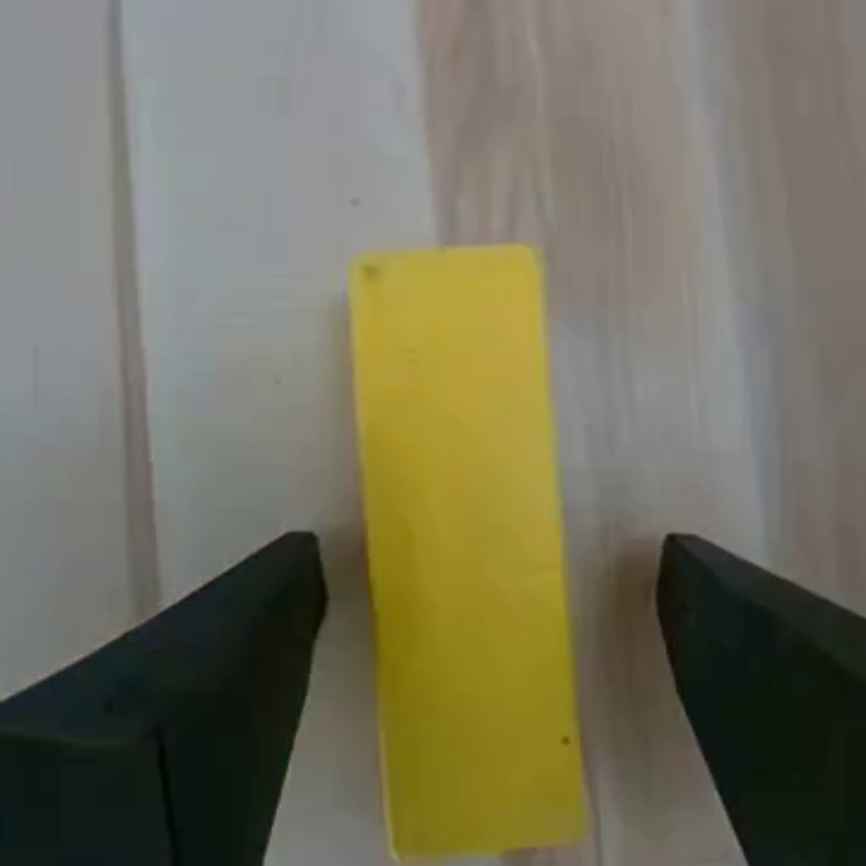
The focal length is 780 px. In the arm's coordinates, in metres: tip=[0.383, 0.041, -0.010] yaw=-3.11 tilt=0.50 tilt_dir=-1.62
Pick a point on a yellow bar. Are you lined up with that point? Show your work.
Yellow bar: pixel (455, 484)
Going straight down, the gripper lands at: (490, 569)
Error right in the picture ≈ -0.006 m
Error up in the picture ≈ 0.010 m
Picture right, in the arm's axes = (cos(yaw), sin(yaw)) = (cos(-3.11), sin(-3.11)) = (-1.000, -0.032)
Picture up, in the arm's axes = (-sin(yaw), cos(yaw)) = (0.032, -1.000)
Move = error right × picture right + error up × picture up = -0.006 × (-1.000, -0.032) + 0.010 × (0.032, -1.000) = (0.006, -0.010) m
New position = tip + move = (0.383, 0.041) + (0.006, -0.010) = (0.389, 0.031) m
Length of the move = √(0.006² + (-0.010)²) = 0.012 m
Lined up (within 0.02 m)? 0.012 < 0.02, so yes
